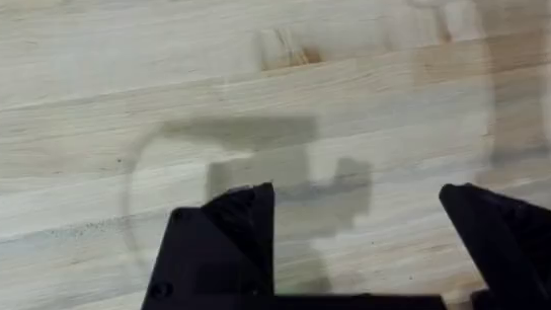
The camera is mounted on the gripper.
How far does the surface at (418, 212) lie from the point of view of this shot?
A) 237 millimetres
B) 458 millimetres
B) 458 millimetres
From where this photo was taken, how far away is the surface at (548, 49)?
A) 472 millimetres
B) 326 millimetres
A) 472 millimetres
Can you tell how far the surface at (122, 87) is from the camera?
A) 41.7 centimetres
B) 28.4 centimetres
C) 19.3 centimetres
A) 41.7 centimetres
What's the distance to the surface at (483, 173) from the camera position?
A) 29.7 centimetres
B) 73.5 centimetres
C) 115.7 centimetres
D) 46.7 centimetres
D) 46.7 centimetres
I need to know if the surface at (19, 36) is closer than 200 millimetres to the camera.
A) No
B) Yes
A) No
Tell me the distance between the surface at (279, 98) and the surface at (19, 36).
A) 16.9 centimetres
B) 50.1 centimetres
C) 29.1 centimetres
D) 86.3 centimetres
C) 29.1 centimetres
